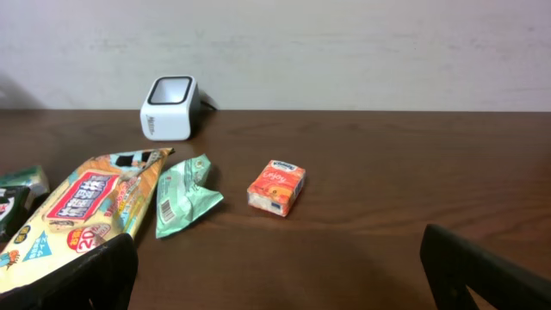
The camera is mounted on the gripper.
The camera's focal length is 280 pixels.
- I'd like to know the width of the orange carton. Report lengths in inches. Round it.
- My estimate is 2in.
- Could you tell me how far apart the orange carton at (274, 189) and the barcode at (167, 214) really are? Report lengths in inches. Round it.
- Around 5in, point to point.
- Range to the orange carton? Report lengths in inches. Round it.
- Depth: 13in.
